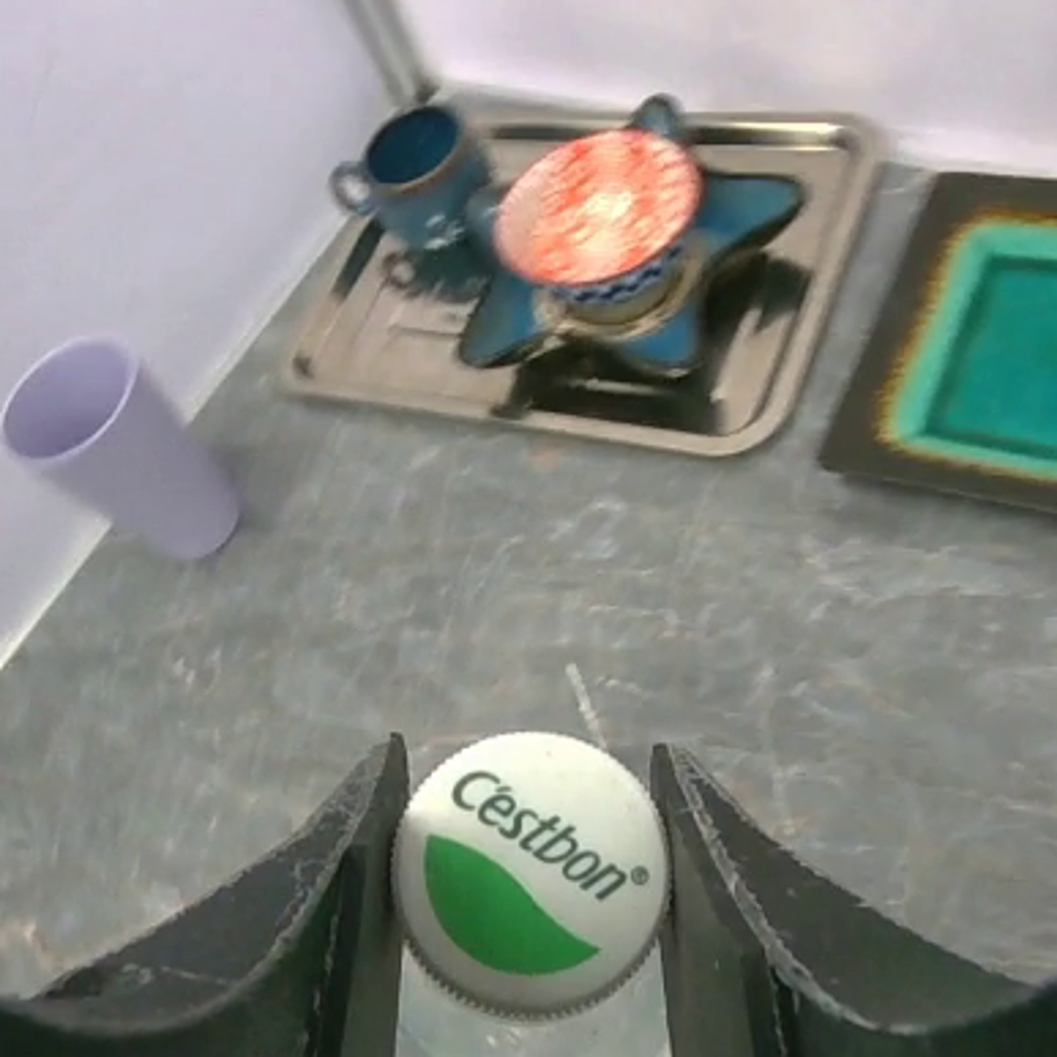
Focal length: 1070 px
**Question:** From this photo, how wide is the dark blue mug (cm)?
**Answer:** ~8.1 centimetres.

**Question:** I'm wondering how far the dark blue mug located at <419, 170> is from the blue star-shaped dish located at <747, 208>. [cm]
**Answer:** ~23.8 centimetres.

**Question:** which of the dark blue mug and the blue star-shaped dish does the camera see from farther away
**Answer:** The dark blue mug.

